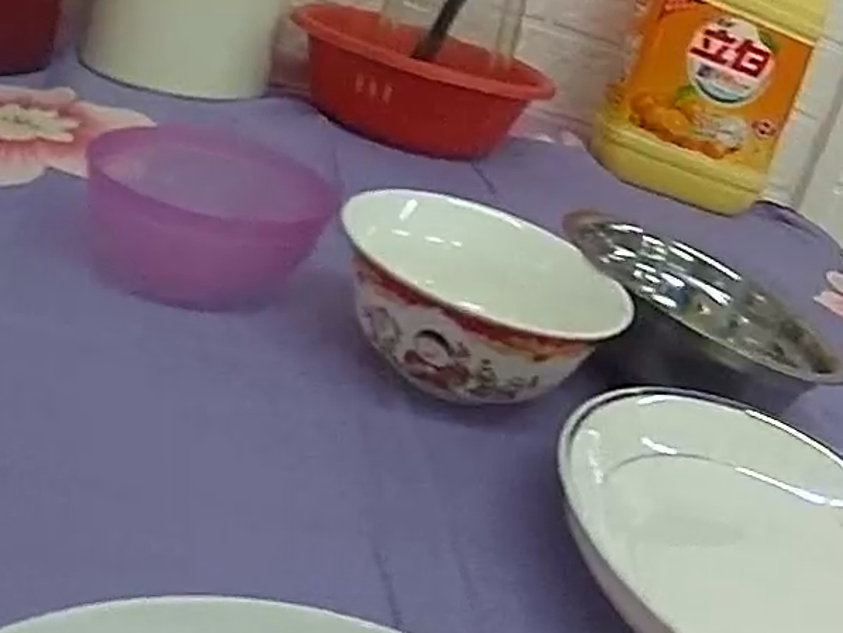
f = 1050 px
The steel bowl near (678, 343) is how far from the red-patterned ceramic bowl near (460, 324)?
4.2 inches
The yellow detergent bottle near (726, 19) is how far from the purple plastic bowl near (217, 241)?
21.1 inches
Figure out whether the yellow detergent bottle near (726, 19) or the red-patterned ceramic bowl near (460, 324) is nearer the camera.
The red-patterned ceramic bowl
